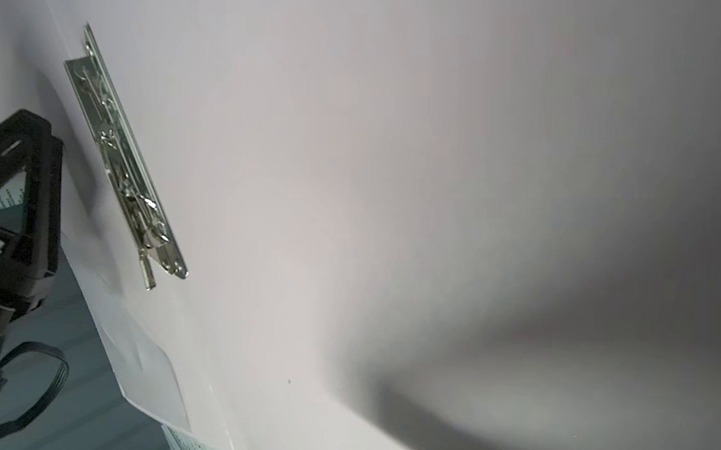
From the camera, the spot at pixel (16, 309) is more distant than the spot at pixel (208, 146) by 96 millimeters.
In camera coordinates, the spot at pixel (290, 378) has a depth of 134 millimeters.
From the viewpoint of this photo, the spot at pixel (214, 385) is 227 millimeters away.
